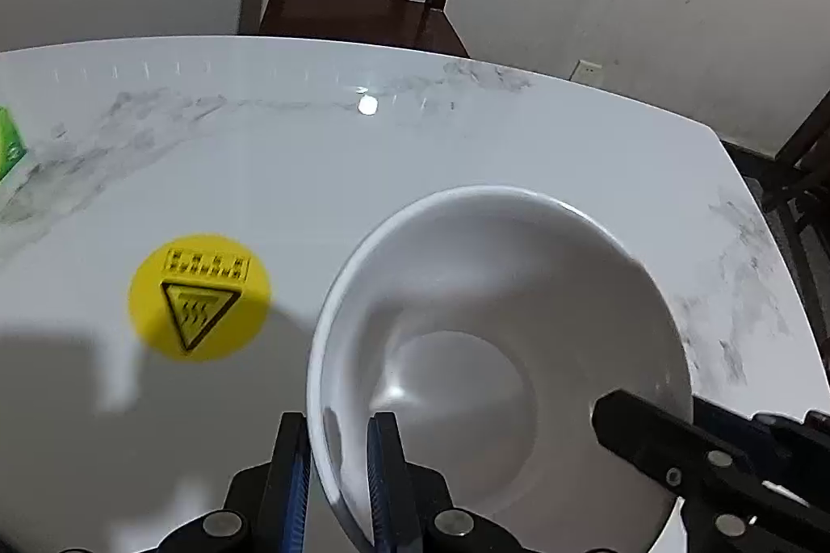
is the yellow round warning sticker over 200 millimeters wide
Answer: nope
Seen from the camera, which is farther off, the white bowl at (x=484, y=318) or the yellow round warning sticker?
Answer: the yellow round warning sticker
